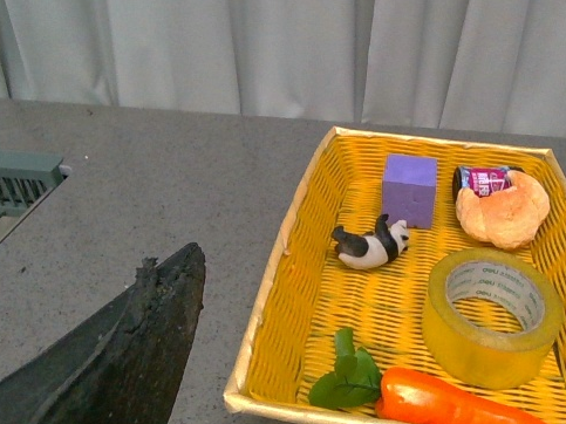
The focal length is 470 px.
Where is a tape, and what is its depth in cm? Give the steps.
Pixel: (478, 355)
Endpoints: (425, 304), (557, 333)
Apparent size = √((557 - 425)² + (333 - 304)²) = 135 px
True size ≈ 10.1 cm
Depth = focal length · true size / apparent size = 470 · 10.1 / 135 = 35.2 cm
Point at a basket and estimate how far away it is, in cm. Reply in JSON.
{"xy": [309, 296], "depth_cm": 41.7}
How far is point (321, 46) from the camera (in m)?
0.678
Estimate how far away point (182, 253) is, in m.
0.091
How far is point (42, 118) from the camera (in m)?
0.713
